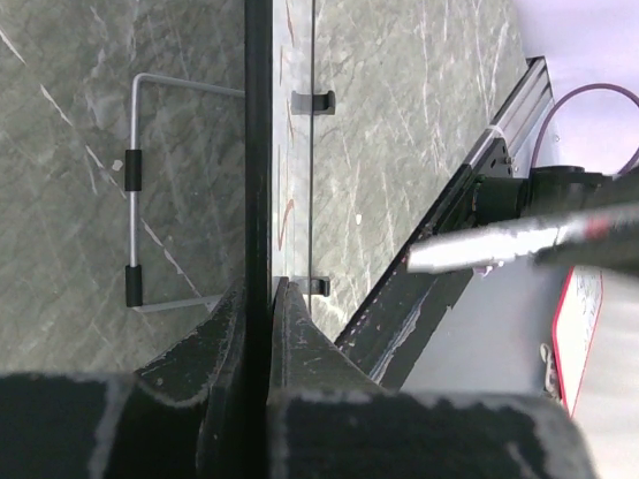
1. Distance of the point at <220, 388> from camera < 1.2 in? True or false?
False
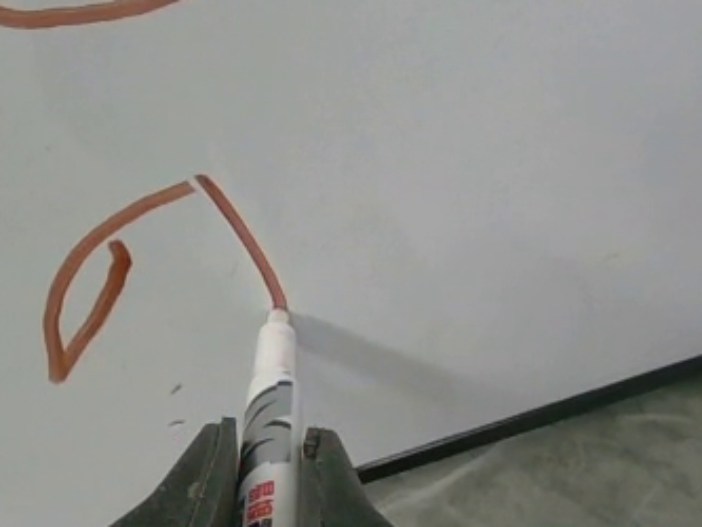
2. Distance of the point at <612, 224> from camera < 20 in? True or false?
True
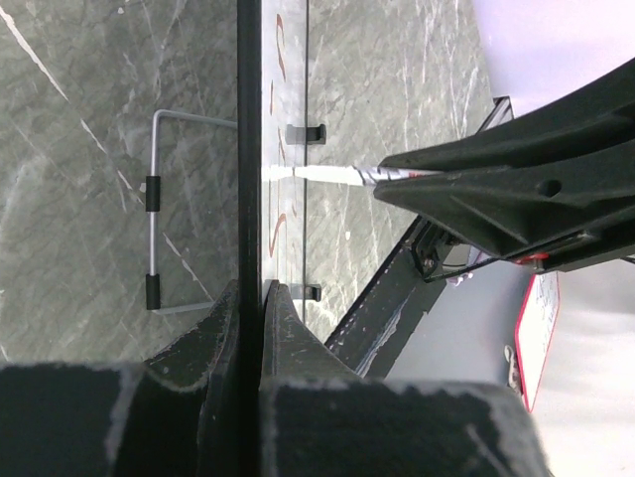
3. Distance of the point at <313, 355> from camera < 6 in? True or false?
True
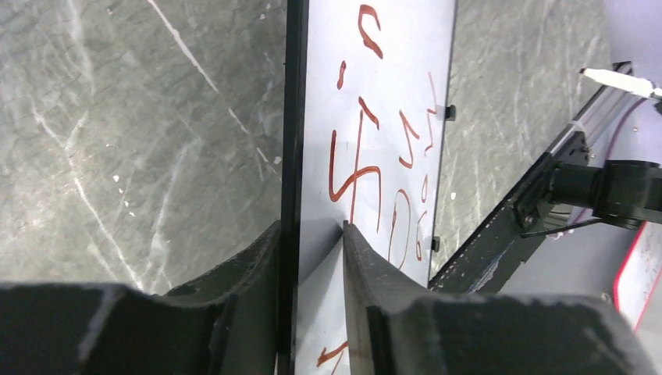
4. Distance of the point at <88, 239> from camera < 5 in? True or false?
False
